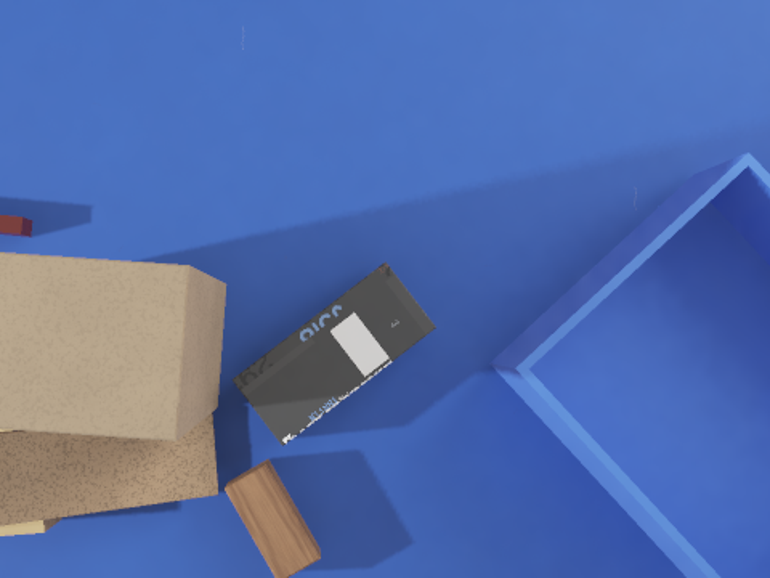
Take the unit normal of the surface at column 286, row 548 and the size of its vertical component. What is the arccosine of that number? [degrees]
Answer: 0
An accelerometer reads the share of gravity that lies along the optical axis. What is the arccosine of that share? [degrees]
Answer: 5
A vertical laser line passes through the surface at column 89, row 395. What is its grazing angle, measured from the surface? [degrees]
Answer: 90
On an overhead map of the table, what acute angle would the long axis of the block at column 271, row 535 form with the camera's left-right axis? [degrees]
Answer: 60
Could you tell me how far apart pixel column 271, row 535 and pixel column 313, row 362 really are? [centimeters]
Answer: 10.5
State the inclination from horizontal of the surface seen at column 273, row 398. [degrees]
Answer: 0
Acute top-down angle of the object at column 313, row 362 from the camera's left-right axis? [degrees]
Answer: 38
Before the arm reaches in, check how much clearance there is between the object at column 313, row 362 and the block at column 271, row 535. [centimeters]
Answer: 1.5
